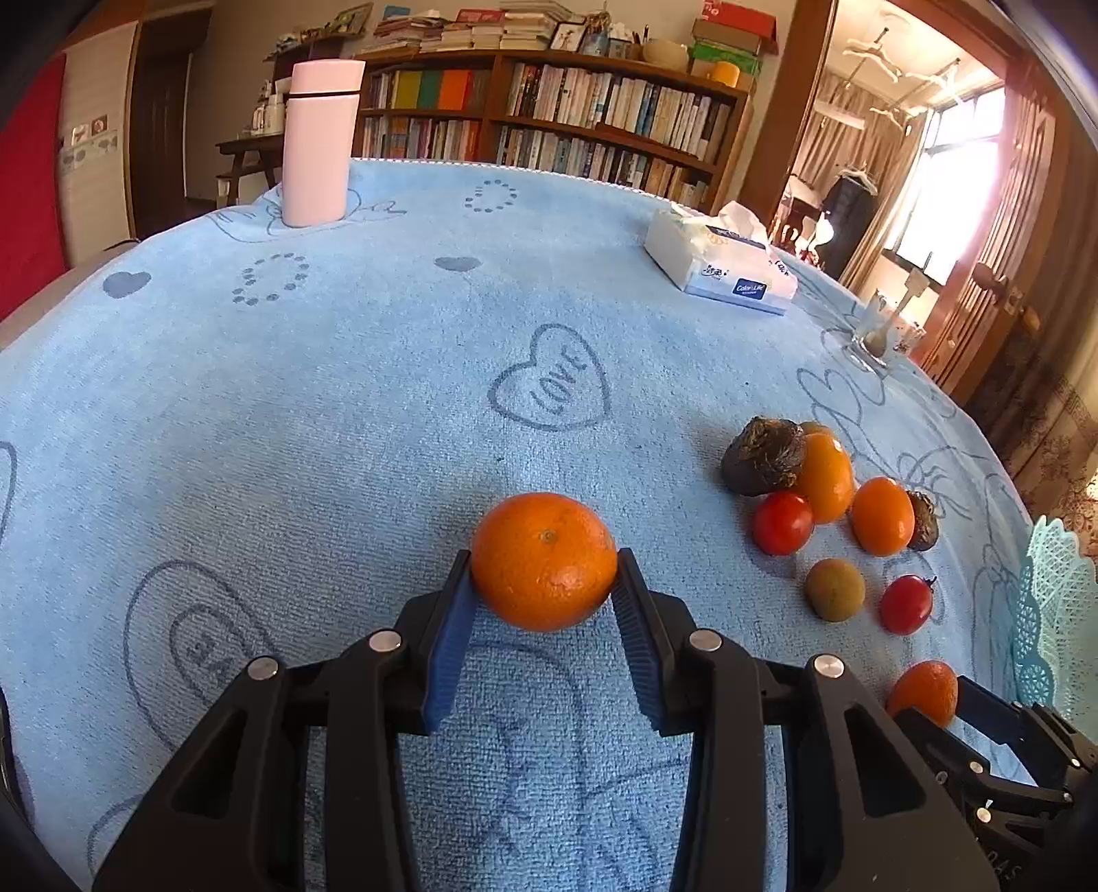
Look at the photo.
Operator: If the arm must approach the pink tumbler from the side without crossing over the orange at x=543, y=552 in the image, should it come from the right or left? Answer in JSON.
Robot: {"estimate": "left"}
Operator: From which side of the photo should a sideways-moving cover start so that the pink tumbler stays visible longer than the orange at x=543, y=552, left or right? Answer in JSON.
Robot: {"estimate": "right"}
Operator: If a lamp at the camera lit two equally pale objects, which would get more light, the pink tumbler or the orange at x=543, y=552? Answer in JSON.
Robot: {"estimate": "the orange"}
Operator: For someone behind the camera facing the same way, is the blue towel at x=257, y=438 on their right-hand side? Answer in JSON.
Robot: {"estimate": "no"}
